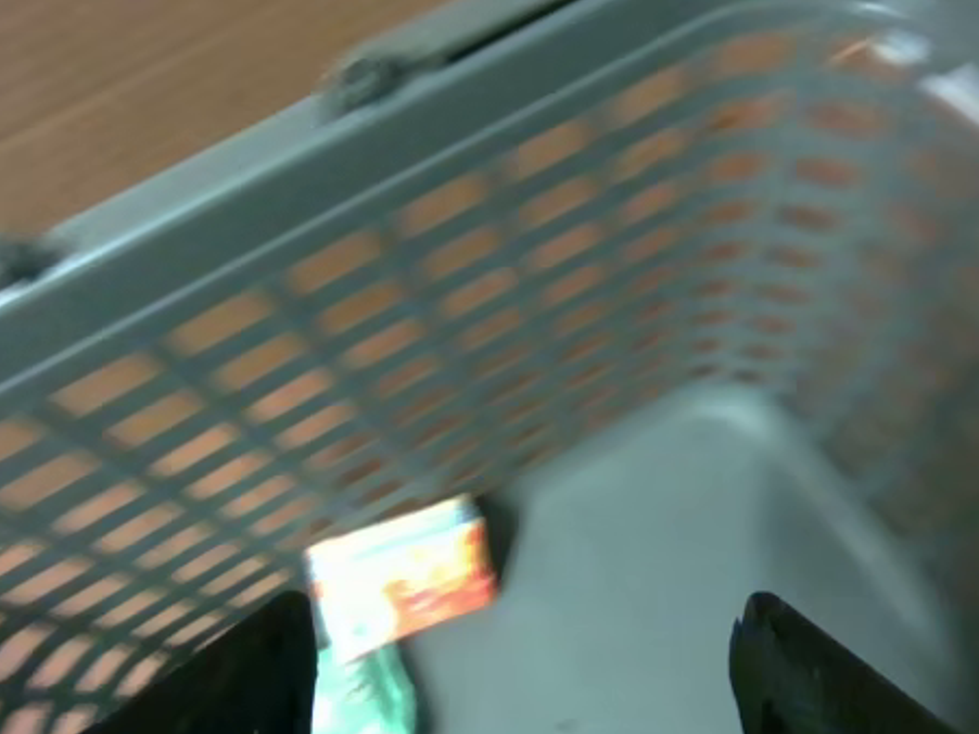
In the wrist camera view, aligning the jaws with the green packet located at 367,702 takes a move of 7.0 cm left and 19.5 cm down.
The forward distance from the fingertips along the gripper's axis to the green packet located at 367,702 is 14.8 cm.
